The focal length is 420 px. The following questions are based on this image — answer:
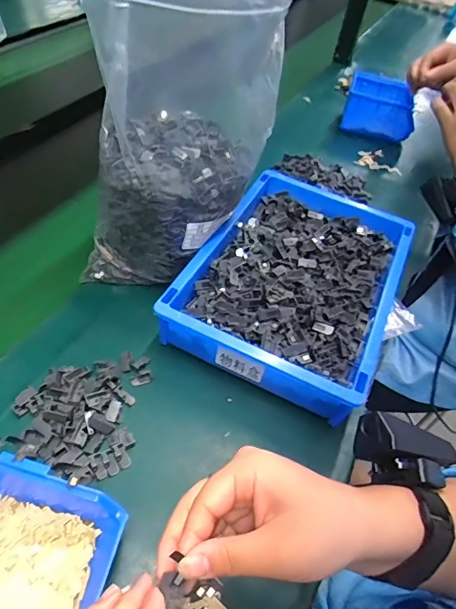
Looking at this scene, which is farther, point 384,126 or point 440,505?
point 384,126

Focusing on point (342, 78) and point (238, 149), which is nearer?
point (238, 149)

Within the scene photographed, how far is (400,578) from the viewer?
0.817ft

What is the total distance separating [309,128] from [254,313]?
0.51m

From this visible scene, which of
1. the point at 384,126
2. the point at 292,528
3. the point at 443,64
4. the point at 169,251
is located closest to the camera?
the point at 292,528

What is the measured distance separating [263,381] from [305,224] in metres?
0.25

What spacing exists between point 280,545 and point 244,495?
0.106ft

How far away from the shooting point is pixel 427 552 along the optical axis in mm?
243

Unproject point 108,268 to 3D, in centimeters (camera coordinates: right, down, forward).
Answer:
(-14.3, -4.2, 49.6)

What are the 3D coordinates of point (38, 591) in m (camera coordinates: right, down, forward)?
(-0.133, 0.201, 0.265)

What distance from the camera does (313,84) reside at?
3.771 ft

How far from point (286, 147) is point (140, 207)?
0.48 meters

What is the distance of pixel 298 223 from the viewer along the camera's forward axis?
0.57 m

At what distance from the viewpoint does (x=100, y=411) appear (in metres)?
0.37

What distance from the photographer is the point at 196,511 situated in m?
0.23

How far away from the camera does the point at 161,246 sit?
45.0cm

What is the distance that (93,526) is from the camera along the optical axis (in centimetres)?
30.0

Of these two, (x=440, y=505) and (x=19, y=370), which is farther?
(x=19, y=370)

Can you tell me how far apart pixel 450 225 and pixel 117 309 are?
0.51m

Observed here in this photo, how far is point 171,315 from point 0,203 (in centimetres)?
47.6

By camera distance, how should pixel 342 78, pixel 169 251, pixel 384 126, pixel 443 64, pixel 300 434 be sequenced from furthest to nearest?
pixel 342 78 > pixel 384 126 > pixel 443 64 > pixel 169 251 > pixel 300 434

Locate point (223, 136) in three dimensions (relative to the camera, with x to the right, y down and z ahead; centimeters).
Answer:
(-0.7, -18.8, 50.3)

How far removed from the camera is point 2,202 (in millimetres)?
699
